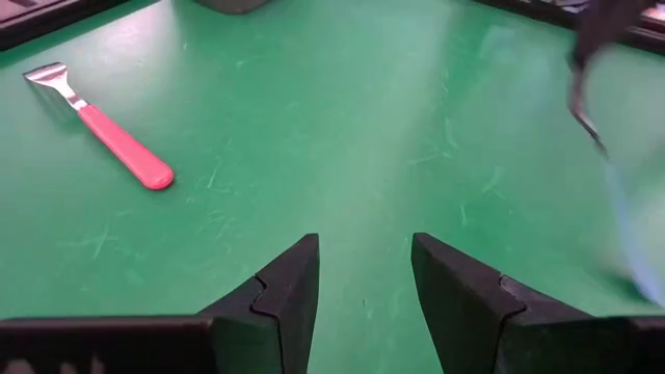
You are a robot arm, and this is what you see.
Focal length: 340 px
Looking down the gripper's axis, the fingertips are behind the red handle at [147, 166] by 125 mm.
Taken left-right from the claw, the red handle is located 140 mm left.
